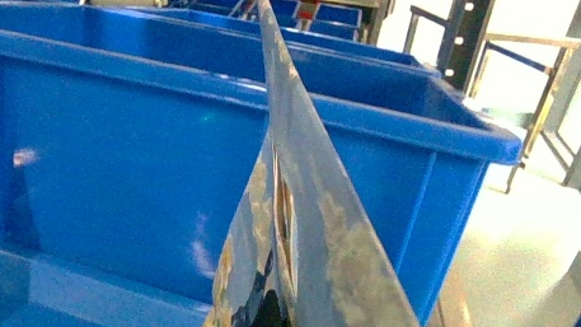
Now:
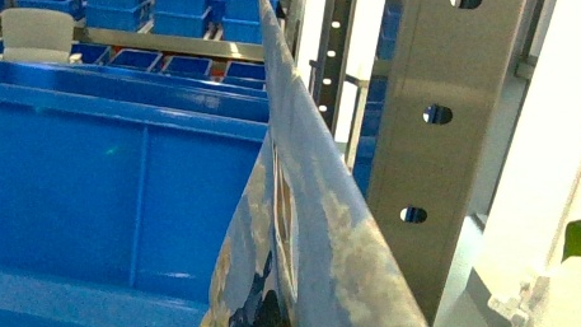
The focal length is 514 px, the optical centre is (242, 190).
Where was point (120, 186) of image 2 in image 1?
[226, 185]
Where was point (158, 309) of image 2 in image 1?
out of view
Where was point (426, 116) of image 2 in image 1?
out of view
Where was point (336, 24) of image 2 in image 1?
out of view
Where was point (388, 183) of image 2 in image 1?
out of view
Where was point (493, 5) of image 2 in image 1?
out of view
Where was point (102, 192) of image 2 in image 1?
[203, 191]
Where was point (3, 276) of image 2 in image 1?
[83, 279]
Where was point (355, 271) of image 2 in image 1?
on the gripper
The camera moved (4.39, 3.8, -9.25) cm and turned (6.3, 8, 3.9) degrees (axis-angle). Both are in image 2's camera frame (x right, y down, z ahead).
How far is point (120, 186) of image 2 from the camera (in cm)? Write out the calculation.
Same point in image 1: (226, 185)
Lens distortion: small
Without the rotation = (226, 185) rotated by (-6.3, -8, -3.9) degrees = (155, 246)
Parallax in y = 246 - 186 = 60 px
Pixels from centre = 246 - 190 = 56 px
Depth = (focal length * move down - pixels from centre * move ahead) / parallax = (514 * 3.8 - 56 * (-9.25)) / 60 = (1953.2 - (-518)) / 60 = 2471.2 / 60 = 41.2 cm
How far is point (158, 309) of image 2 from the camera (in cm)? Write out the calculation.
Same point in image 1: out of view, so can't triangulate
Depth ~ 41.2 cm
